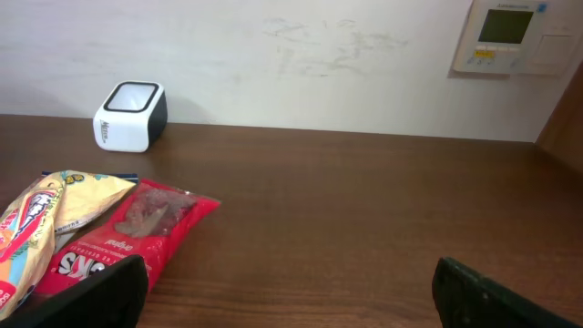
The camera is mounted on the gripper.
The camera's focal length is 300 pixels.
lateral offset of the glossy red plastic packet from the gripper fingers, in centimetres? Number only. Count right as positive.
Answer:
-14.4
How far in front of the tool tip does the glossy red plastic packet sit along the tool axis, ignoring sideways offset, in centimetres? Number only.
Answer:
19.0
